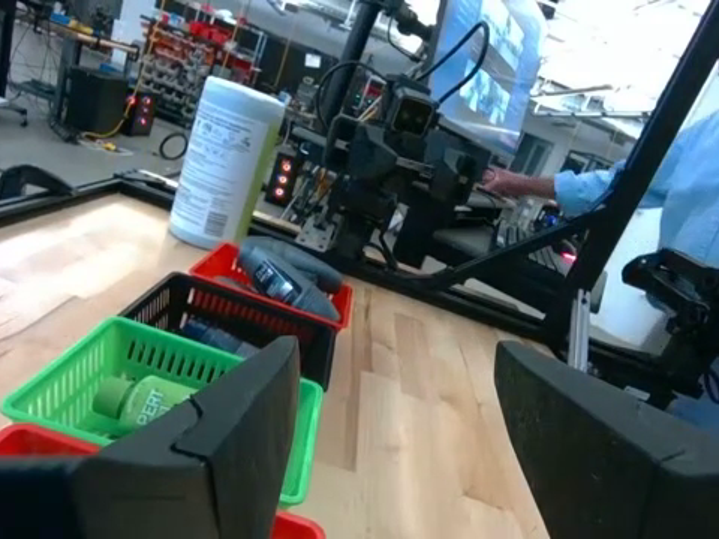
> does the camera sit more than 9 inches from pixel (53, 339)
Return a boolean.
true
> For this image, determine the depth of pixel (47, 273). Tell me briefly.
Pixel (47, 273) is at a depth of 17.4 inches.
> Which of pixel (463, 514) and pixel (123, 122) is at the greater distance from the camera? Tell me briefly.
Of pixel (463, 514) and pixel (123, 122), the more distant from the viewpoint is pixel (123, 122).
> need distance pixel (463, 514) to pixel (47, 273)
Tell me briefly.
Going straight from pixel (463, 514) to pixel (47, 273) covers 16.3 inches.
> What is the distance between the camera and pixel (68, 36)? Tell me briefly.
Pixel (68, 36) lies at roughly 151.6 inches from the camera.
